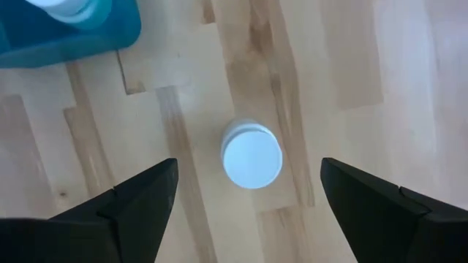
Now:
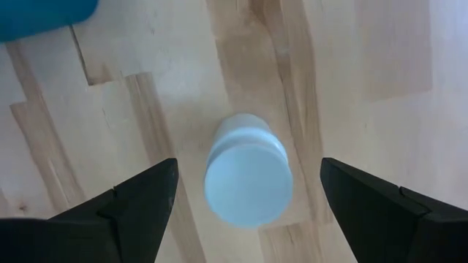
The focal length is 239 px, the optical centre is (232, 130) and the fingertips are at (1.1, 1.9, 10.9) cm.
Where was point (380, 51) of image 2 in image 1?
[344, 74]
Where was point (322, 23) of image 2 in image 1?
[303, 53]
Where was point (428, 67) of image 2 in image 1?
[379, 86]
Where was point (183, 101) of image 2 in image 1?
[198, 109]
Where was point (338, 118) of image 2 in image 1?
[317, 123]
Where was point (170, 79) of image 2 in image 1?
[189, 91]
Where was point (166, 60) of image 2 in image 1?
[186, 77]
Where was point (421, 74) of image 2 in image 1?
[374, 91]
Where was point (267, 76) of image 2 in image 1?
[262, 90]
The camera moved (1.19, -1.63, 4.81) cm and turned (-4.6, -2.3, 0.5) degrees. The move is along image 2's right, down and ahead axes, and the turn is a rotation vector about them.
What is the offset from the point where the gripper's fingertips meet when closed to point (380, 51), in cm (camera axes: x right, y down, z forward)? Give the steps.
In image 1: (344, 74)
Lens distortion: small
With the camera's turn undone = (344, 74) rotated by (4.6, 2.3, -0.5) degrees = (358, 51)
Shift in x = 358 - 380 = -22 px
Pixels from centre = 358 - 232 = 126 px
Depth = (focal length * move right - pixels from centre * move ahead) / shift = (239 * 1.19 - 126 * 4.81) / (-22) = (284.41 - 606.06) / (-22) = -321.65 / (-22) = 14.6 cm
Right of the camera: about 9.2 cm
Down from the camera: about -4.9 cm
From the fingertips = (right, down, depth) - fingertips = (9.2, -4.9, 14.6) - (1.1, 1.9, 10.9) = (8.1, -6.8, 3.7) cm
Between the fingers? no
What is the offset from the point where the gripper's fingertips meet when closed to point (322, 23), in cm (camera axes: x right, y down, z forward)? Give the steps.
In image 1: (303, 53)
Lens distortion: small
With the camera's turn undone = (303, 53) rotated by (4.6, 2.3, -0.5) degrees = (315, 29)
Shift in x = 315 - 322 = -7 px, too small to triangulate
Estimated depth: about 14.8 cm
Right of the camera = (x - centre x) * depth / focal length = (322 - 232) * 14.8 / 239 = 5.6 cm
Down from the camera = (y - centre y) * depth / focal length = (23 - 130) * 14.8 / 239 = -6.6 cm
From the fingertips = (right, down, depth) - fingertips = (5.6, -6.6, 14.8) - (1.1, 1.9, 10.9) = (4.5, -8.5, 3.9) cm
Between the fingers? no
